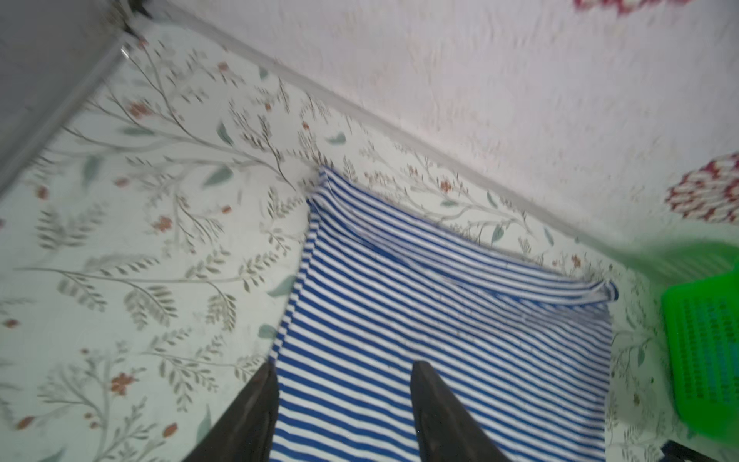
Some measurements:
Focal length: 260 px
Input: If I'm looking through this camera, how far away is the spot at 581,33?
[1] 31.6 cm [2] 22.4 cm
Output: 2
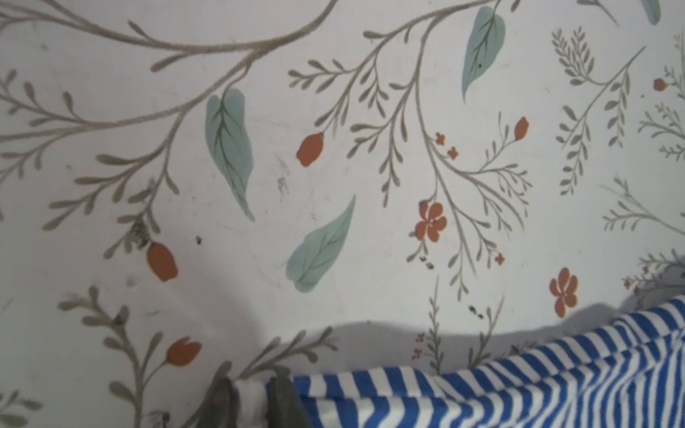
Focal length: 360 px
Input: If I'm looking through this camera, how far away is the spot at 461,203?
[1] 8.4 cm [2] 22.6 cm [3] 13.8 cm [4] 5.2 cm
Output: 3
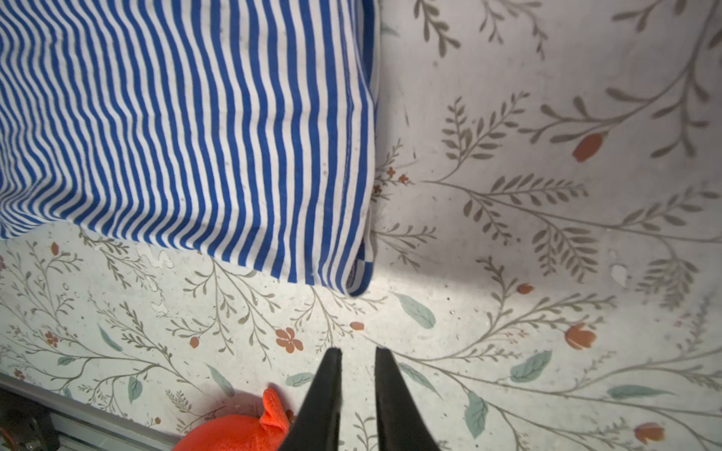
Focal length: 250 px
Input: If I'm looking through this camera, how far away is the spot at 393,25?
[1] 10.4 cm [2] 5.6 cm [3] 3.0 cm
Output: 1
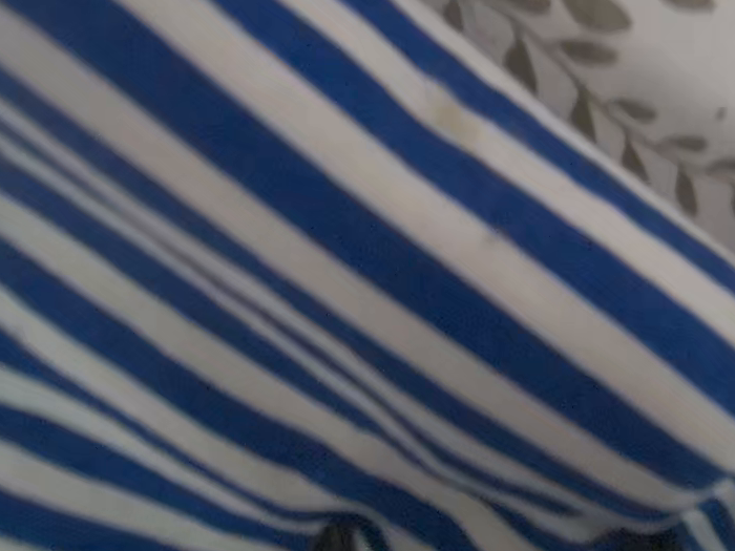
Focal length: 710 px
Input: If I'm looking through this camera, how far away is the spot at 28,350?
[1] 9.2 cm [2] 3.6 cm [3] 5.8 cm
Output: 1
